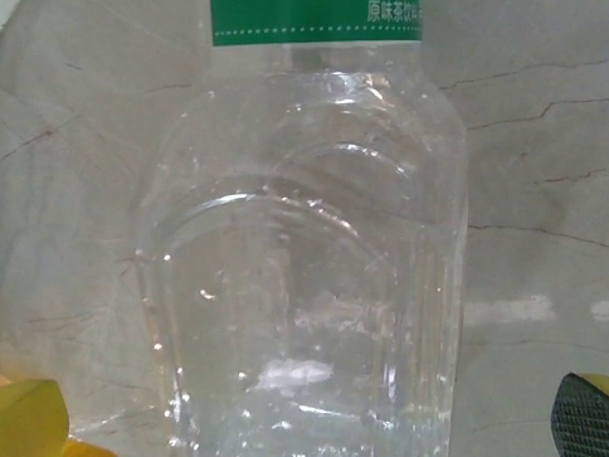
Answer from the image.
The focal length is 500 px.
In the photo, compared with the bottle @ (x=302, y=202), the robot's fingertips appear lower.
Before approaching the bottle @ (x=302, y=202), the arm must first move 0.1 cm to the left and 1.9 cm up.
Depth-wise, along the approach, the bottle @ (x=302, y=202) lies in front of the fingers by 4.9 cm.
